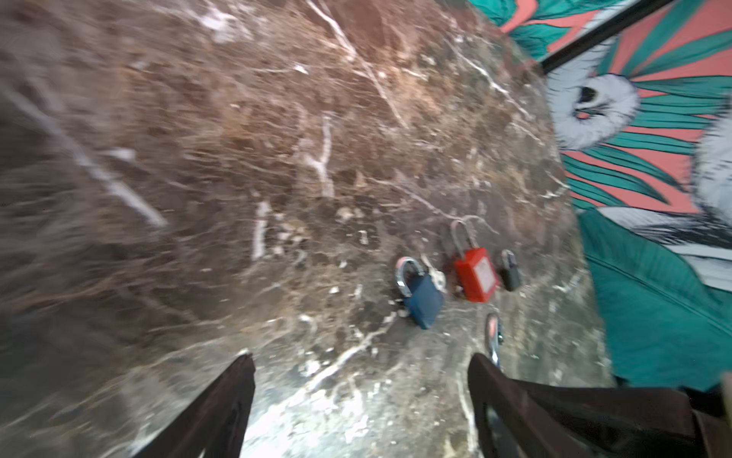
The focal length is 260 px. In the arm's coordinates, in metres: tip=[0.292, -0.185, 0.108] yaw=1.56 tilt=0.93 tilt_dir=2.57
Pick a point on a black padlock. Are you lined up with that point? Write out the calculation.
Black padlock: pixel (511, 277)
Spot straight below the gripper: (271, 340)
Error right in the image ≈ 0.308 m
Error up in the image ≈ 0.049 m
Image right, in the arm's axes = (cos(yaw), sin(yaw)) = (cos(1.56), sin(1.56)) = (0.011, 1.000)
Image up, in the arm's axes = (-sin(yaw), cos(yaw)) = (-1.000, 0.011)
Move = error right * image right + error up * image up = 0.308 * (0.011, 1.000) + 0.049 * (-1.000, 0.011) = (-0.046, 0.309) m
Target = tip + move = (0.292, -0.185) + (-0.046, 0.309) = (0.246, 0.124) m
Length of the move = sqrt((-0.046)^2 + 0.309^2) = 0.312 m
Lined up (within 0.02 m)? 0.312 >= 0.02, so no
